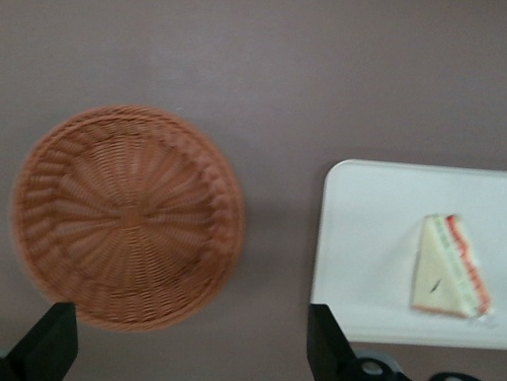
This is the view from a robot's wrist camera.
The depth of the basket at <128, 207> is 53.4 cm.
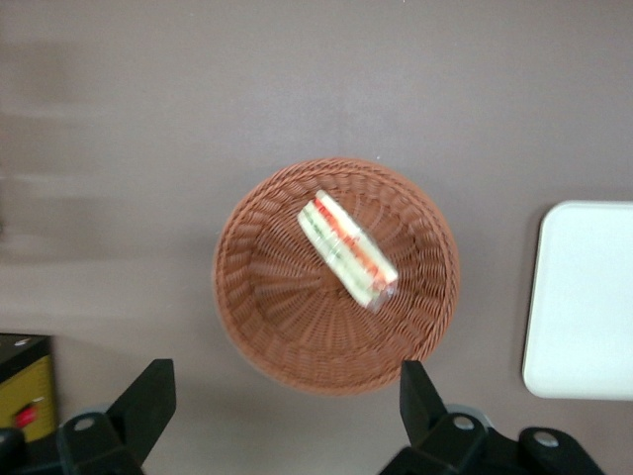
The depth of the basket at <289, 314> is 50.9 cm.
